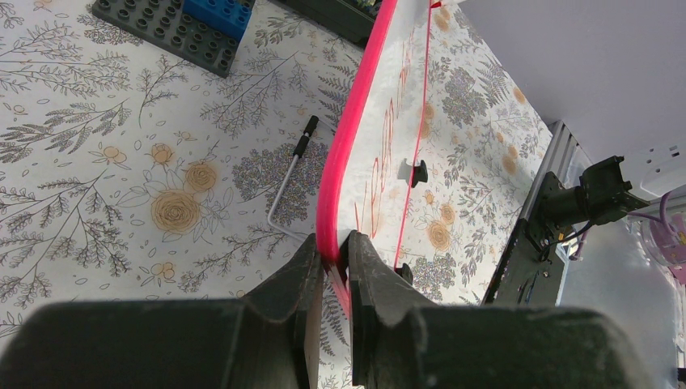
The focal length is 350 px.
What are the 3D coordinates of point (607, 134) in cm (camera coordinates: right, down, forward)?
(60.8, -14.8, 79.6)

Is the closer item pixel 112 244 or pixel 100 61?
pixel 112 244

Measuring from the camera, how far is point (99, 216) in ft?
0.892

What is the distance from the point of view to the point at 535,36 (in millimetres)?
758

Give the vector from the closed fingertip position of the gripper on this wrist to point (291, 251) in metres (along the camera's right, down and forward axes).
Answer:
(-0.051, 0.035, 0.201)

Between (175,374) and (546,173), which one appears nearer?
(175,374)

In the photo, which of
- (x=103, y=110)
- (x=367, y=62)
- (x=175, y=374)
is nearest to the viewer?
(x=175, y=374)

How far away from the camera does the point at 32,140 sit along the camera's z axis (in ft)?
0.869

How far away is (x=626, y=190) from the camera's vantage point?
501mm

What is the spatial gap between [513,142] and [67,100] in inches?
26.78

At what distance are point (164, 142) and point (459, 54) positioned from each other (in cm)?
57.2

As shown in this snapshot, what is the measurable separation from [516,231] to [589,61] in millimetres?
444

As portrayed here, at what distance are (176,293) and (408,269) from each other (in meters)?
0.231

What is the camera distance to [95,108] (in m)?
0.296

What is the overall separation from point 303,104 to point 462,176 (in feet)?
0.909

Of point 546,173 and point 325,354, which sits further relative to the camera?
point 546,173

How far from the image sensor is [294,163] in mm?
383

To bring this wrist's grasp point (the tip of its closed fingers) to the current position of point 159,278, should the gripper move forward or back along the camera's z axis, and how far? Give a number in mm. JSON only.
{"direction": "forward", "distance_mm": 131}

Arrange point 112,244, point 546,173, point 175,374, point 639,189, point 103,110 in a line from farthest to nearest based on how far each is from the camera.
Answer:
point 546,173 → point 639,189 → point 103,110 → point 112,244 → point 175,374

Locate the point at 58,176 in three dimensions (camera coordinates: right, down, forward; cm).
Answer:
(-22.2, -1.7, 26.6)

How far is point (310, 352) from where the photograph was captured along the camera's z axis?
0.083 metres

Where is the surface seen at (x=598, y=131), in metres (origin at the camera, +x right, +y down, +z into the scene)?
(0.592, -0.155, 0.803)

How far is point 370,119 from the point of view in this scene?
15.4 cm

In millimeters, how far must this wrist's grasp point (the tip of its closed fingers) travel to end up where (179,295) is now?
199

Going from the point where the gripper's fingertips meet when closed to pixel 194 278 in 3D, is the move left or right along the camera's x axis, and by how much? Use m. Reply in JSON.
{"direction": "left", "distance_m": 0.125}

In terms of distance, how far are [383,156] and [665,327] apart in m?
0.935

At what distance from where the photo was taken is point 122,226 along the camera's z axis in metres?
0.278
